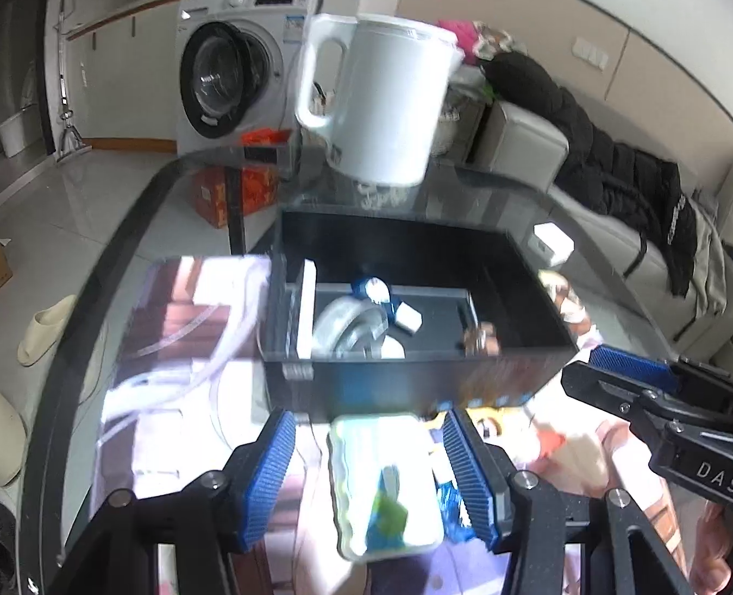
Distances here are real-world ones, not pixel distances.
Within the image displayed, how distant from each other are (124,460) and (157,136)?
179.6cm

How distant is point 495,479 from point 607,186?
1111 millimetres

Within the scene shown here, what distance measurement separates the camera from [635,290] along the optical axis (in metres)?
0.88

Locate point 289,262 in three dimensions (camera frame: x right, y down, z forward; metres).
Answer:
(-0.055, -0.026, 0.237)

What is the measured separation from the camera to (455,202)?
1.411ft

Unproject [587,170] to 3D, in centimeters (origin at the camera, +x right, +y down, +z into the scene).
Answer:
(65.5, -39.8, 79.2)

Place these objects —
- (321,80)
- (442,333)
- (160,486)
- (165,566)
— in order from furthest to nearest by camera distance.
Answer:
(321,80) → (442,333) → (160,486) → (165,566)

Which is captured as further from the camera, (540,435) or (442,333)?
(442,333)

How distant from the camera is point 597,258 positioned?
0.43m

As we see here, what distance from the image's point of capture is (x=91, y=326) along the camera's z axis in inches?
7.90

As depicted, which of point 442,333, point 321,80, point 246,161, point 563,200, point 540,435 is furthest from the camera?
point 321,80

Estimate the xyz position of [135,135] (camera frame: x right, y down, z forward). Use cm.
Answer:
(-125.7, -92.6, 135.0)

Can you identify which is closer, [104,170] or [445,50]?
[445,50]

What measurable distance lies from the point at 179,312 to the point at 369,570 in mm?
213

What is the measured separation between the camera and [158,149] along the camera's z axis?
1.39 metres

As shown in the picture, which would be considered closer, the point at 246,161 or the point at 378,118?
the point at 378,118

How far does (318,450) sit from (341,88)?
40.9 centimetres

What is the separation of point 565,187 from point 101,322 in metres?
1.09

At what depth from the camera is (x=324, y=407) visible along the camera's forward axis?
0.534 feet

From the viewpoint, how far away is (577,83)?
1.06 meters

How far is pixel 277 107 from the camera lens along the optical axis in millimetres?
1045

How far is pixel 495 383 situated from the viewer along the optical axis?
17.2 centimetres

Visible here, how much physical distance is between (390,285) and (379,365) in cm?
13.3
